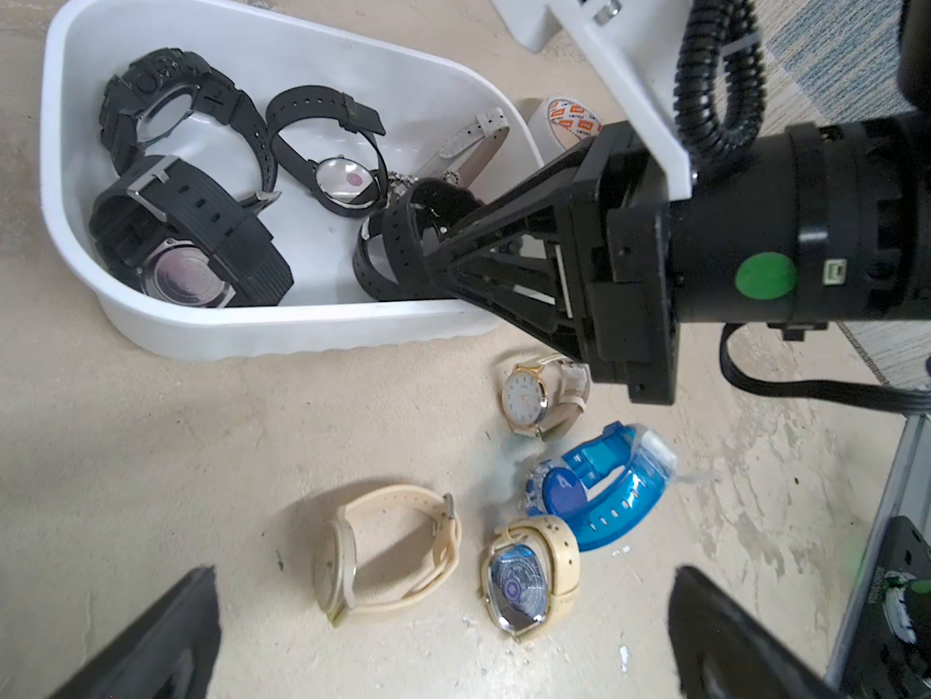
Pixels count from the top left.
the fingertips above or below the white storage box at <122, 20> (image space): below
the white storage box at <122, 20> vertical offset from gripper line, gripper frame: 10.2 centimetres up
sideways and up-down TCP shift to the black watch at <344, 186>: 6.2 centimetres to the left and 2.4 centimetres up
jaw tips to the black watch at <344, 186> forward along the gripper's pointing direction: 22.8 centimetres
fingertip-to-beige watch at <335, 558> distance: 9.9 centimetres
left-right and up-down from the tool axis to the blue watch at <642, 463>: 8.7 centimetres to the right and 6.2 centimetres down
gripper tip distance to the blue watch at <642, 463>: 14.6 centimetres
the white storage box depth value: 20.7 centimetres
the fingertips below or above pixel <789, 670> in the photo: above
